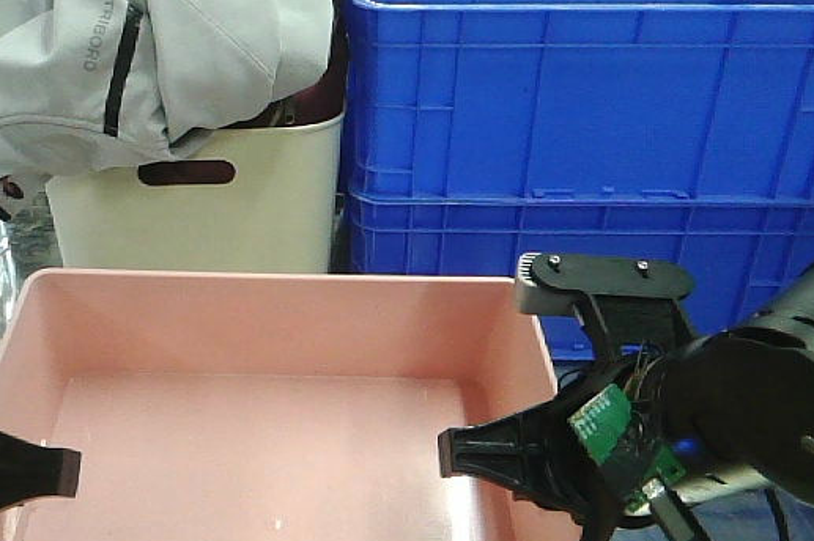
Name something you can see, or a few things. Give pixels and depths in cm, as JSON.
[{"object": "dark red garment", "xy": [325, 103], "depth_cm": 63.8}, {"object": "grey jacket", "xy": [169, 3], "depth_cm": 48.2}]
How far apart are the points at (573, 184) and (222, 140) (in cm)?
29.1
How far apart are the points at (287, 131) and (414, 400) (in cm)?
22.7
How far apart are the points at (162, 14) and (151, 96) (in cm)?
5.1
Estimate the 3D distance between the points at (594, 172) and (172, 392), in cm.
38.1
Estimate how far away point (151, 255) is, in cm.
64.7
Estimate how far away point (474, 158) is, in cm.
63.1
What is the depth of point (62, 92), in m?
0.49
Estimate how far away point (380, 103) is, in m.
0.61
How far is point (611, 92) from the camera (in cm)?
61.2
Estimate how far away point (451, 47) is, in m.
0.59
